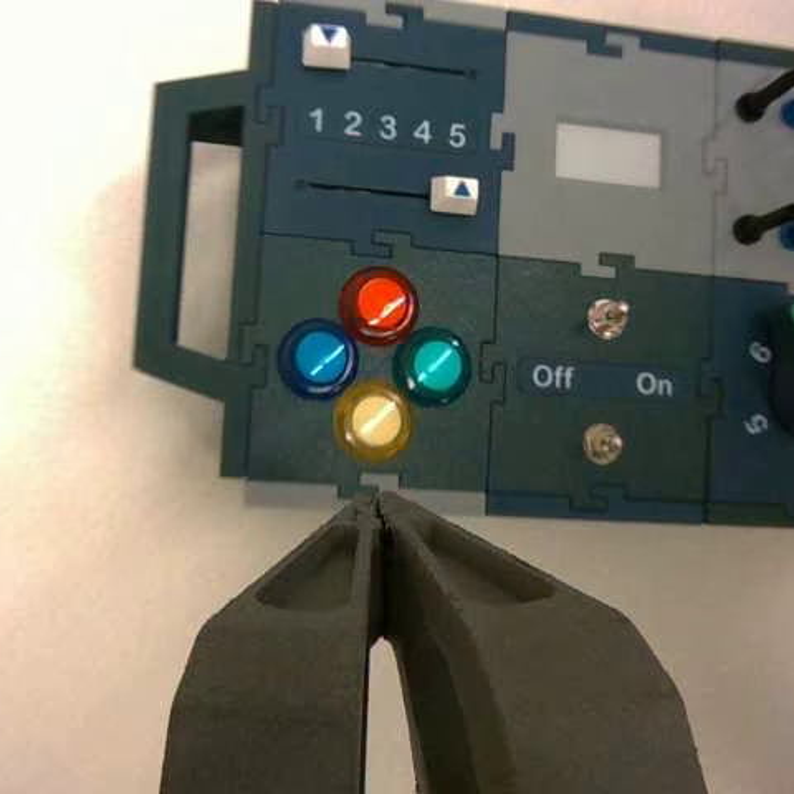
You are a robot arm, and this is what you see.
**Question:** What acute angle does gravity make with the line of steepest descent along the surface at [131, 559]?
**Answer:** 90°.

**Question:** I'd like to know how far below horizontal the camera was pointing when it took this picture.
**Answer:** 77°.

